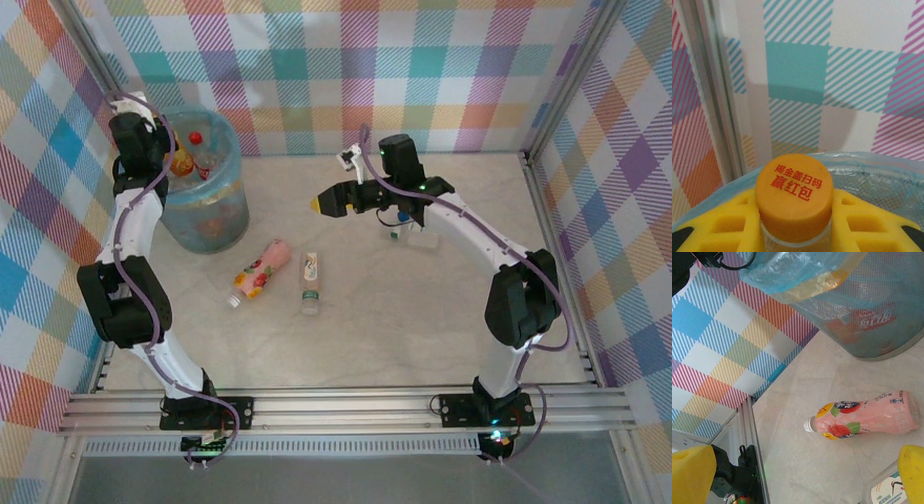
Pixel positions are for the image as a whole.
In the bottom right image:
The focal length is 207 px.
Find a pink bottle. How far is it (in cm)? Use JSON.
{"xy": [863, 420], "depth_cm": 32.4}
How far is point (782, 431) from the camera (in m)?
0.536
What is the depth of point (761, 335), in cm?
65.0
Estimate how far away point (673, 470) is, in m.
0.067
